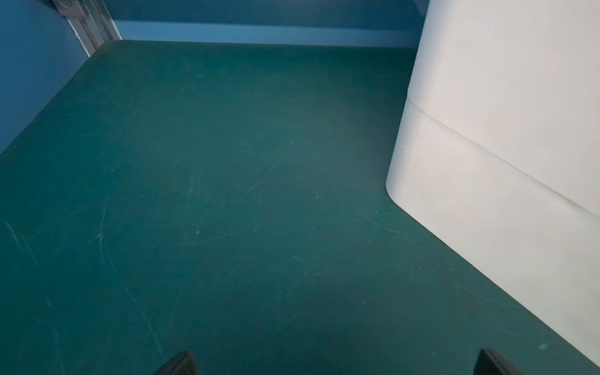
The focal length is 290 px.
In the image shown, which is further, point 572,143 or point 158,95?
point 158,95

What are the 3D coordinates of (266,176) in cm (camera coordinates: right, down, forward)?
(-2.5, -0.7, 22.8)

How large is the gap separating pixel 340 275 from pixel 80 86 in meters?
0.328

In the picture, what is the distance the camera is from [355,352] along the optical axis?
14.7cm

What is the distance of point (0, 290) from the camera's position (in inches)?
7.61

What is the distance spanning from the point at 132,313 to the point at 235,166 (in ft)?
0.367

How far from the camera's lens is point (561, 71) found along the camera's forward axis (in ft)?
0.287

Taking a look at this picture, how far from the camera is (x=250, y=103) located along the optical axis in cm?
28.7

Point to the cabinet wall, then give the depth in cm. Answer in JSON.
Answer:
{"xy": [574, 136], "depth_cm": 9.2}

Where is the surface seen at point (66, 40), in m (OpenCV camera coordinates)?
(-0.270, -0.162, 0.373)

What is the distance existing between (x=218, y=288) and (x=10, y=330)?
111 mm

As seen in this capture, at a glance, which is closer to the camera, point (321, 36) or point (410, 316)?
point (410, 316)

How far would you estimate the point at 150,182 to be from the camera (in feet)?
0.768

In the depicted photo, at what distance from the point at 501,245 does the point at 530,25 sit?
101 millimetres

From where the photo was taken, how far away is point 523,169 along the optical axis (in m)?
0.112

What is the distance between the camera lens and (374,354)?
0.146 meters

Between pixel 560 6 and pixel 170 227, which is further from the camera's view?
pixel 170 227

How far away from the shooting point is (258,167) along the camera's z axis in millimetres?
235
